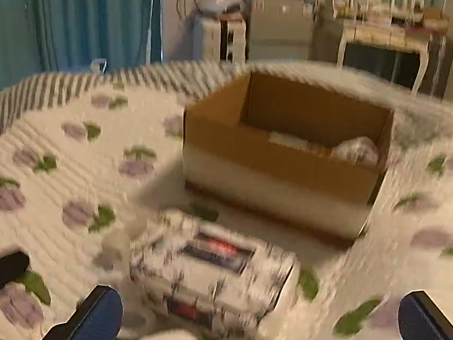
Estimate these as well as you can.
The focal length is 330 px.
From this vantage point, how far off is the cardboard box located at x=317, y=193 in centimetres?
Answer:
33.2
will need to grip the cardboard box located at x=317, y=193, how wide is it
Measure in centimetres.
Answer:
21.1
